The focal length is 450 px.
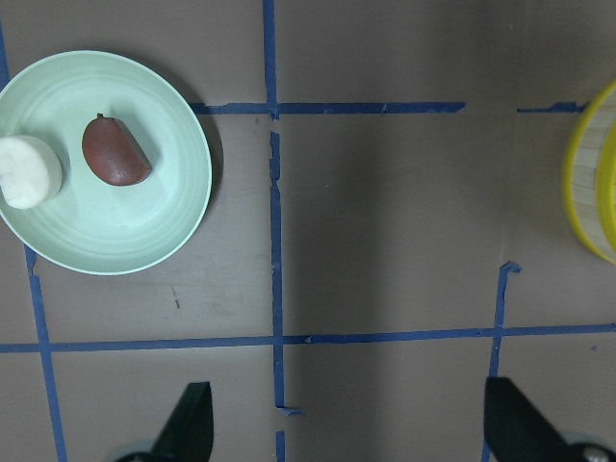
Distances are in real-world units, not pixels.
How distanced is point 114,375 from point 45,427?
0.101 meters

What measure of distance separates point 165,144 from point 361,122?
0.188 meters

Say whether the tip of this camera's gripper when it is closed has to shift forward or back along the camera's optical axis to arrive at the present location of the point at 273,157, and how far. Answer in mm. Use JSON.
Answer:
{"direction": "forward", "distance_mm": 274}

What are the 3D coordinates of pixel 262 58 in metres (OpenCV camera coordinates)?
(-0.045, -0.161, 0.412)

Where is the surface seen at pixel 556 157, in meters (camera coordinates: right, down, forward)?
(0.248, -0.076, 0.450)

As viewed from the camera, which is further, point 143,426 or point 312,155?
point 143,426

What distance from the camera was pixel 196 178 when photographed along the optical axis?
421 mm

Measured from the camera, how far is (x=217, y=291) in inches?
18.25

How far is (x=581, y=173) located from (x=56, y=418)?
0.599 m

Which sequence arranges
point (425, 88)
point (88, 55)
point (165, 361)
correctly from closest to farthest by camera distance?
point (88, 55)
point (425, 88)
point (165, 361)

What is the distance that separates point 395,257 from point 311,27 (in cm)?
23.8

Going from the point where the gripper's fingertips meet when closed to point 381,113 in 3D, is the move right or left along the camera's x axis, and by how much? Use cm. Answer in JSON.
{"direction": "right", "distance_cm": 5.6}

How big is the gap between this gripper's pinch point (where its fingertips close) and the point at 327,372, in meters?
0.347

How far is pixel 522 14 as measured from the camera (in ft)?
1.365

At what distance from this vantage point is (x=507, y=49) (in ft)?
1.386

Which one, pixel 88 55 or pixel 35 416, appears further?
pixel 35 416

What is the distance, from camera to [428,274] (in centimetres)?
47.2

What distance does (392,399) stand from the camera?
50.6 cm

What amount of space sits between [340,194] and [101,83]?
0.799ft

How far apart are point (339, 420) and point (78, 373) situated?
0.289 m

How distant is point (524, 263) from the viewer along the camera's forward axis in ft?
1.560

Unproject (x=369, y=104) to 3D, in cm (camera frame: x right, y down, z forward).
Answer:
(5.6, -12.3, 42.8)

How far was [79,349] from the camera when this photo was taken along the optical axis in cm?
47.0

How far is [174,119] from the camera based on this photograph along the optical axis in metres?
0.410

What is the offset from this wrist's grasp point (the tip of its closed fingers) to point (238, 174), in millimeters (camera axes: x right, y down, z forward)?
(-83, -114, 276)

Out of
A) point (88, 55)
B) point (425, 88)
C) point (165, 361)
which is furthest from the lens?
point (165, 361)
